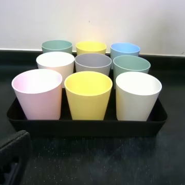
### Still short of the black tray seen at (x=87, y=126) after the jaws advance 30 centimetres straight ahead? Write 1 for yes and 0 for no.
0

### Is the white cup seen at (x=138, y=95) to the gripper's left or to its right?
Right.

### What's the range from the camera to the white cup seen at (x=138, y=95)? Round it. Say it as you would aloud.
Twenty-five centimetres.

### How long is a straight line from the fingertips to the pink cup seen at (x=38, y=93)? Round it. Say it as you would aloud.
Seventeen centimetres.

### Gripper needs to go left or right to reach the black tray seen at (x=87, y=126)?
Left.

